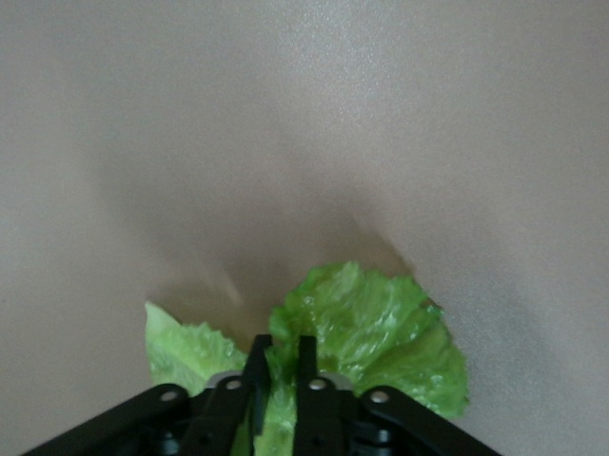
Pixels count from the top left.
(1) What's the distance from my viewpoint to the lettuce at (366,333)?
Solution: Approximately 16.7 cm.
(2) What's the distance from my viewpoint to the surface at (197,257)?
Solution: Approximately 18.7 cm.
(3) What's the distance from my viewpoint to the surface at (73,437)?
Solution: Approximately 9.2 cm.
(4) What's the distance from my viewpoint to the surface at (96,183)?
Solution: Approximately 18.7 cm.
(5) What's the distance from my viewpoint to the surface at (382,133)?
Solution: Approximately 16.1 cm.
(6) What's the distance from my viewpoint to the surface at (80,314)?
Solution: Approximately 20.5 cm.
